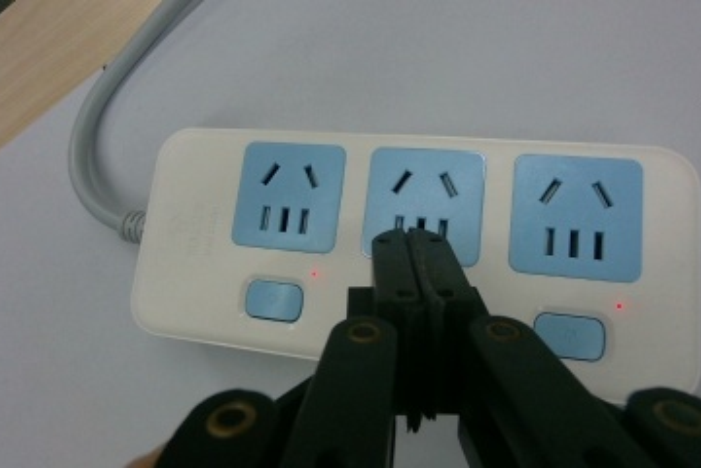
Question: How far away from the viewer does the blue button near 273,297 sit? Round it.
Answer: 13 centimetres.

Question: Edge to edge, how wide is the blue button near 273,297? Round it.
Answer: 1 centimetre.

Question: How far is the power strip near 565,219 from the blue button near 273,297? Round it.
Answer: 9 centimetres.

